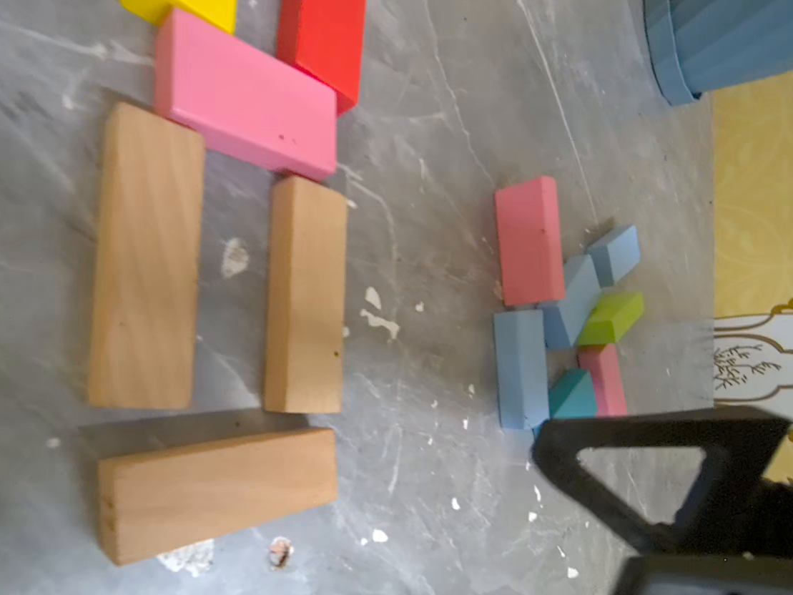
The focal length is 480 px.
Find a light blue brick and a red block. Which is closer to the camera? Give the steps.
Light blue brick: pixel (523, 367), depth ≈ 25.5 cm
Red block: pixel (312, 6), depth ≈ 16.7 cm
Comparison: 16.7 < 25.5
Closer to the camera: red block
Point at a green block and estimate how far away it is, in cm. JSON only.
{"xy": [618, 310], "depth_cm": 31.2}
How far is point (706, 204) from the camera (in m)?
0.568
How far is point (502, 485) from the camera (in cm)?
26.8
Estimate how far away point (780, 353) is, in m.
0.591
